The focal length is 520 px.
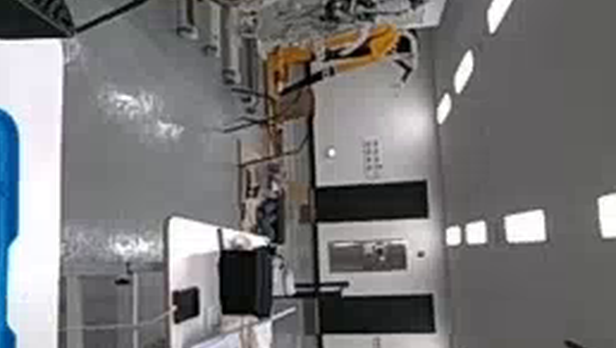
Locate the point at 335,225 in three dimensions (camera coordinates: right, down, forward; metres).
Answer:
(0.423, 0.834, 8.373)

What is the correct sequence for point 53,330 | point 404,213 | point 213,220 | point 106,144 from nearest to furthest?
point 53,330
point 106,144
point 213,220
point 404,213

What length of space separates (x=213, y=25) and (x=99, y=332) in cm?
280.0

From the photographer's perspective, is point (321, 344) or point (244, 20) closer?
point (244, 20)

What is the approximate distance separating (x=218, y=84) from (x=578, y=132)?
2.85 meters

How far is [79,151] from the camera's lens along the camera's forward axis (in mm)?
2281

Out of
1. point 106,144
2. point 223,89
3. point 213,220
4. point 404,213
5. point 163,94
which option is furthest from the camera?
point 404,213

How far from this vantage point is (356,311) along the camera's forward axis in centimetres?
835.9

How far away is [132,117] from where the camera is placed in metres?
2.85

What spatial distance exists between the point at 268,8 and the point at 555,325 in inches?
147.01

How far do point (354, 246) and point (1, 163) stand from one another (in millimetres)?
8060

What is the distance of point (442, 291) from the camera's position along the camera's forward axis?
27.324 feet

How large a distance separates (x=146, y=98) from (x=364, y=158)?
5.54 metres

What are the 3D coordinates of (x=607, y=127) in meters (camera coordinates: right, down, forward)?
(1.902, -0.293, 3.452)

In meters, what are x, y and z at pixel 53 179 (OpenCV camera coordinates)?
(-0.337, 0.008, 0.659)

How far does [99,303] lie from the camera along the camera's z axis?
220.6 centimetres

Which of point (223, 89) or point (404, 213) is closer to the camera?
point (223, 89)

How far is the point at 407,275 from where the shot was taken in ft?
27.35

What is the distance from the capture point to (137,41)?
119.59 inches

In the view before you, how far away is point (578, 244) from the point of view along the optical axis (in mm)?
3921

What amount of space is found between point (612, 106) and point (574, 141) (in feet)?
2.01

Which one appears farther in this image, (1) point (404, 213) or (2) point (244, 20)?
(1) point (404, 213)

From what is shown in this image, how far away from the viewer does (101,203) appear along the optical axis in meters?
2.40
